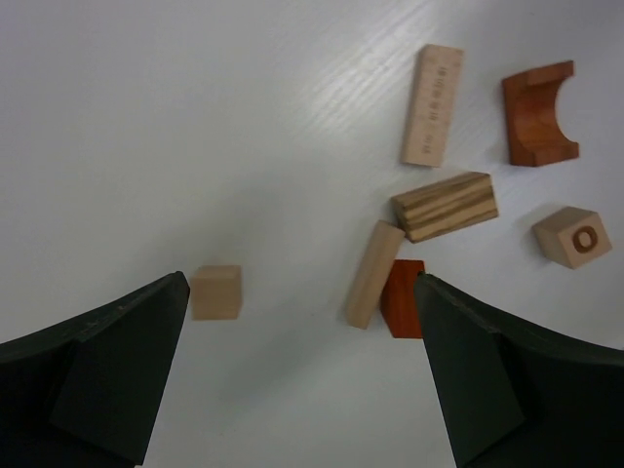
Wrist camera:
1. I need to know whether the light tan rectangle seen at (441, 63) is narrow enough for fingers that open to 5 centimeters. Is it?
Yes.
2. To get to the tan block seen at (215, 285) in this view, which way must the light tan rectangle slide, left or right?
Left.
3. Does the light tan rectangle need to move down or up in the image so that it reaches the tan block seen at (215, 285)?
Down.
